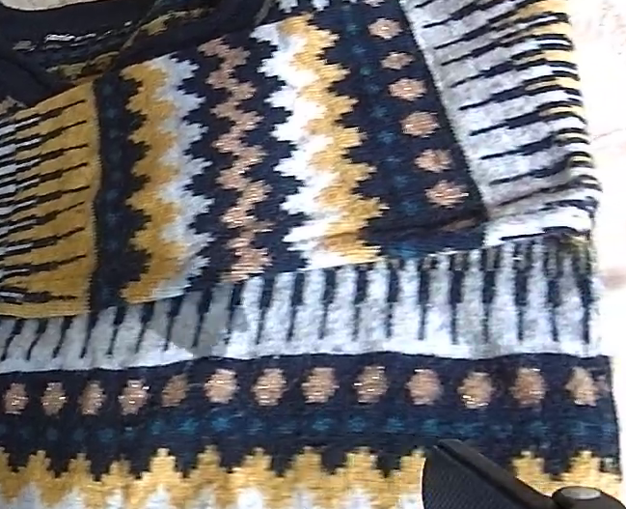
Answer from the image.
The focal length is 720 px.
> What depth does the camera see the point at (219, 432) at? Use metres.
0.237m, roughly.
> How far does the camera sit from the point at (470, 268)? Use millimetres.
Approximately 249mm.
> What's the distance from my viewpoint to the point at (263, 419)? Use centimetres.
The camera is 23.9cm from the point at (263, 419).
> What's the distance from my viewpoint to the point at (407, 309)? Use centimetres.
Estimated at 24.7cm.
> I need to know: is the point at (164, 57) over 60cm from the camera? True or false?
false
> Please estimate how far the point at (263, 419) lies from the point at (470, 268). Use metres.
Straight line: 0.088m.
